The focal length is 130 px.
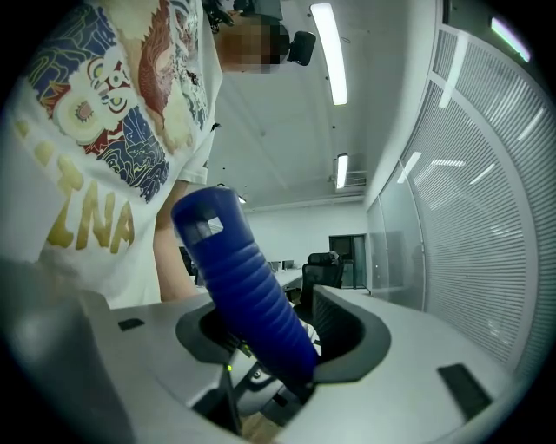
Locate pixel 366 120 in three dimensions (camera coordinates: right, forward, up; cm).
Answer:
(194.3, 224.0, 232.2)

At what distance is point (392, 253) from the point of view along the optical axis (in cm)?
211.4

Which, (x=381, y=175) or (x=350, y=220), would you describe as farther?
(x=350, y=220)

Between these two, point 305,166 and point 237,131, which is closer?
point 237,131

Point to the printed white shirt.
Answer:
(104, 130)

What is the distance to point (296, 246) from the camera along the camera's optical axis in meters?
4.564

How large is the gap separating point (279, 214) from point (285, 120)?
3.174 metres

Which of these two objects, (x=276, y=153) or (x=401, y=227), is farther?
(x=276, y=153)

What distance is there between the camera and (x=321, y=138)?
2.888 m

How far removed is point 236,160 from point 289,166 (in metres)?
1.638

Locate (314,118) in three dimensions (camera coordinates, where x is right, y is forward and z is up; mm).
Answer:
(726, 2360, 2256)

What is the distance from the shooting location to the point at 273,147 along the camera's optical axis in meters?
3.205

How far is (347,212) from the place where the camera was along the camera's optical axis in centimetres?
418.2

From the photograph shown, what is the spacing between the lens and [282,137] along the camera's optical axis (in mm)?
2880

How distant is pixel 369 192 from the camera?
3379 mm

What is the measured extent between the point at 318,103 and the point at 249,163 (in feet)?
8.157

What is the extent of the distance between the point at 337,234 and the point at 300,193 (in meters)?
1.993

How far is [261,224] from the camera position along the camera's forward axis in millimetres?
5167
